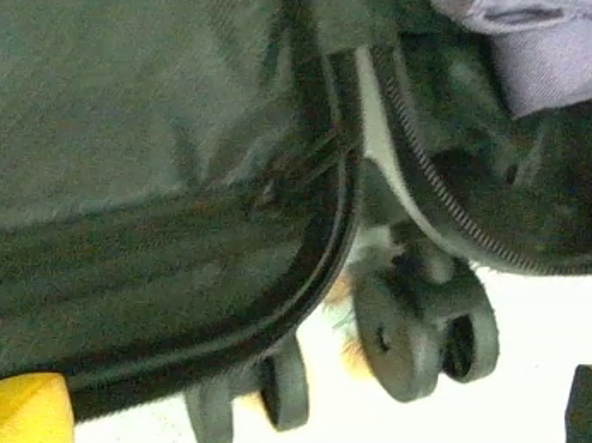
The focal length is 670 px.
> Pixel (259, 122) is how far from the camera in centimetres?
20.8 centimeters
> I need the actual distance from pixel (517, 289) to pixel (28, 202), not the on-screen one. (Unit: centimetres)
24.7 centimeters
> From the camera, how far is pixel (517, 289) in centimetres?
34.3 centimeters
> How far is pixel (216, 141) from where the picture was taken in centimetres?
20.6 centimeters
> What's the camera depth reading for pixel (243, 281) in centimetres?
19.7 centimeters
